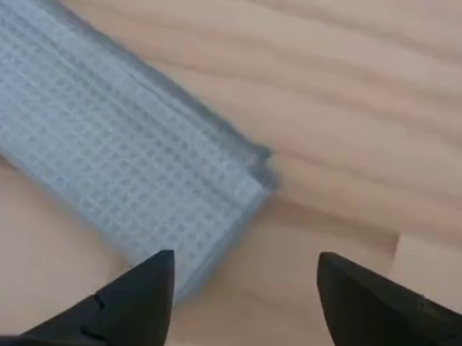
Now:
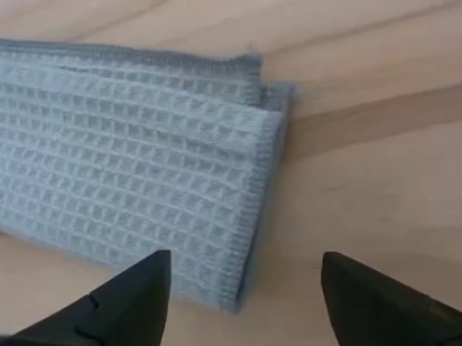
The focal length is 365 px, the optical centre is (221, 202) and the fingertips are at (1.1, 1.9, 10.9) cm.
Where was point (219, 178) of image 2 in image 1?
[215, 212]
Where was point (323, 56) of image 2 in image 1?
[303, 170]
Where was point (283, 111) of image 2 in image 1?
[269, 189]
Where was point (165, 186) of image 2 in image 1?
[175, 199]
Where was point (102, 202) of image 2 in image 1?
[122, 187]
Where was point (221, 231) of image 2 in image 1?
[202, 246]
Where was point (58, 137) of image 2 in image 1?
[105, 122]
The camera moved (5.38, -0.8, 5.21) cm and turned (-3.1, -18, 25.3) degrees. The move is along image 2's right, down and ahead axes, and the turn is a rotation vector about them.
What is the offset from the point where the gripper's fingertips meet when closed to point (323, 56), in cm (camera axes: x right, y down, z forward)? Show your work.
Same point in image 1: (303, 170)
Lens distortion: small
Without the rotation = (303, 170) rotated by (3.1, 18, -25.3) degrees = (404, 82)
Disparity in x = 404 - 323 = 81 px
Pixels from centre = 404 - 221 = 183 px
Depth = (focal length × move right - pixels from centre × move ahead) / disparity = (365 × 5.38 - 183 × 5.21) / 81 = (1963.7 - 953.43) / 81 = 1010.27 / 81 = 12.5 cm
Right of the camera = (x - centre x) × depth / focal length = (323 - 221) × 12.5 / 365 = 3.5 cm
Down from the camera = (y - centre y) × depth / focal length = (56 - 202) × 12.5 / 365 = -5.0 cm
Offset = (right, down, depth) - fingertips = (3.5, -5.0, 12.5) - (1.1, 1.9, 10.9) = (2.4, -6.9, 1.6) cm
Between the fingers? no
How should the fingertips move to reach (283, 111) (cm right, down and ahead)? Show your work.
Same point in image 1: (269, 189)
Lens distortion: small
Without the rotation = (269, 189) rotated by (3.1, 18, -25.3) degrees = (375, 120)
Disparity in x = 375 - 283 = 92 px
Pixels from centre = 375 - 221 = 154 px
Depth = (focal length × move right - pixels from centre × move ahead) / disparity = (365 × 5.38 - 154 × 5.21) / 92 = (1963.7 - 802.34) / 92 = 1161.36 / 92 = 12.6 cm
Right of the camera = (x - centre x) × depth / focal length = (283 - 221) × 12.6 / 365 = 2.1 cm
Down from the camera = (y - centre y) × depth / focal length = (111 - 202) × 12.6 / 365 = -3.1 cm
Offset = (right, down, depth) - fingertips = (2.1, -3.1, 12.6) - (1.1, 1.9, 10.9) = (1.0, -5.0, 1.7) cm
Between the fingers? no
